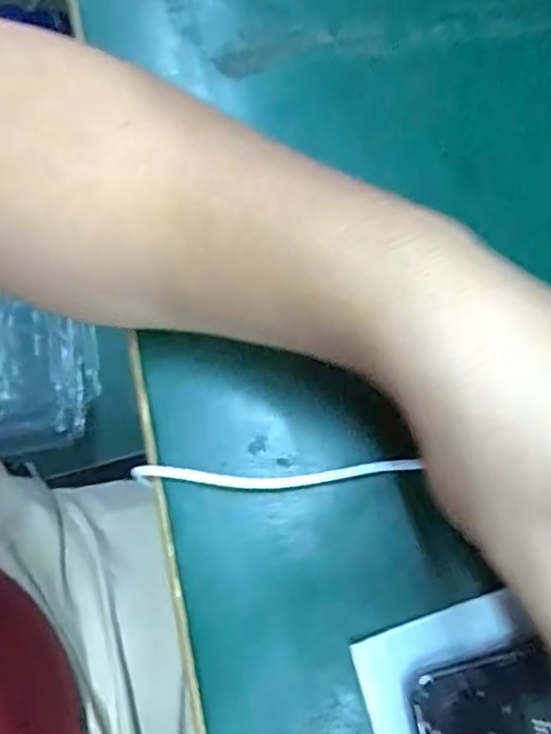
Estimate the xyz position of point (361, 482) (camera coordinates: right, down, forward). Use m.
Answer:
(0.033, 0.043, 0.228)

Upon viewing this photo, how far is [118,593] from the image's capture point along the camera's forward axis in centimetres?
40.5

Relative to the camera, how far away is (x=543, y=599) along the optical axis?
0.481 feet

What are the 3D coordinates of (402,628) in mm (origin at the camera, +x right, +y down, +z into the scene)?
(44, 89, 209)

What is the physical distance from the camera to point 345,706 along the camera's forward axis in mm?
209

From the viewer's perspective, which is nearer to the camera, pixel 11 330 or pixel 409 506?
pixel 409 506

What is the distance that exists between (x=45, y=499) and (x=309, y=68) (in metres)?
0.30

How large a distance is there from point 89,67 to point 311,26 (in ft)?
0.41

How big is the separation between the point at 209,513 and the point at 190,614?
3.5 cm

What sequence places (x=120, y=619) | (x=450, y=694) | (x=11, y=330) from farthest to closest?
(x=11, y=330)
(x=120, y=619)
(x=450, y=694)

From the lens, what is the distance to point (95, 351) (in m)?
0.59

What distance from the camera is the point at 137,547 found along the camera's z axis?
417mm

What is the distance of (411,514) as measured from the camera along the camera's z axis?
224 mm

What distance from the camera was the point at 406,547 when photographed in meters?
0.22

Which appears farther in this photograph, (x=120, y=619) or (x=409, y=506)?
(x=120, y=619)

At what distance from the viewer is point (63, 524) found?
0.42 metres

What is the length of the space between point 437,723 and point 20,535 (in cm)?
28.2

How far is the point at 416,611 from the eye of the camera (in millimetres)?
213

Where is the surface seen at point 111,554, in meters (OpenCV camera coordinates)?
(-0.103, 0.121, 0.415)

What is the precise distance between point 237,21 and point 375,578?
0.26m

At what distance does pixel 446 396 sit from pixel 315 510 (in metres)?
0.10

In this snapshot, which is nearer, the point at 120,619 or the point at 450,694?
the point at 450,694

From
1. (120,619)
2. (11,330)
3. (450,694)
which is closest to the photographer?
(450,694)
